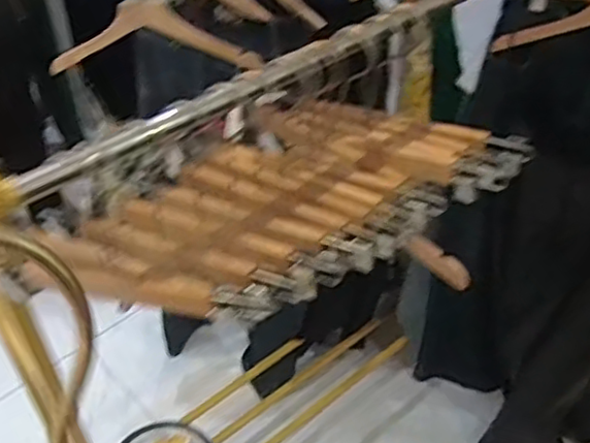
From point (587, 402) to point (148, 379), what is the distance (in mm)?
1036

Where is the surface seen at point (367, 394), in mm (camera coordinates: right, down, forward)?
(176, 424, 1671)

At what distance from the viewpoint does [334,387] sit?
5.441ft

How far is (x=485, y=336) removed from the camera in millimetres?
1542

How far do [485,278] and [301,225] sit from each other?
0.867 m

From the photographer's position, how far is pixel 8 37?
1634 mm

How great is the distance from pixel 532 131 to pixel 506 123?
0.151ft

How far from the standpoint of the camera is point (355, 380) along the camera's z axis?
1.682 metres

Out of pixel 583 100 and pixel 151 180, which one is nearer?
pixel 151 180

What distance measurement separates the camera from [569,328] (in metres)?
1.486

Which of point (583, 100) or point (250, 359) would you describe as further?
point (250, 359)

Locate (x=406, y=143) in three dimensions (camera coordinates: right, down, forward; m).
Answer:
(0.126, -0.089, 0.791)

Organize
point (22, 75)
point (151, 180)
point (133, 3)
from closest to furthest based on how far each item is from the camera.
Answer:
point (151, 180) < point (133, 3) < point (22, 75)

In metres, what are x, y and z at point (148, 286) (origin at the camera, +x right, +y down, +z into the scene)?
(-0.131, 0.058, 0.590)

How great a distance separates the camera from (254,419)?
1540 mm

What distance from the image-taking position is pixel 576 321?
4.835 ft

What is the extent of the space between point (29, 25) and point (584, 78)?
4.405 ft

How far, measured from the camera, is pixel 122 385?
5.549 feet

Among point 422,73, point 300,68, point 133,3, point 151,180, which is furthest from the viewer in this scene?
point 422,73

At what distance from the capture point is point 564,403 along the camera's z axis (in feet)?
5.190

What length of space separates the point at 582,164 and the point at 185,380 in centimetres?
105.4

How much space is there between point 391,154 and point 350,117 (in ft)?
0.233

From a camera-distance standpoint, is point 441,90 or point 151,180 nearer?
point 151,180
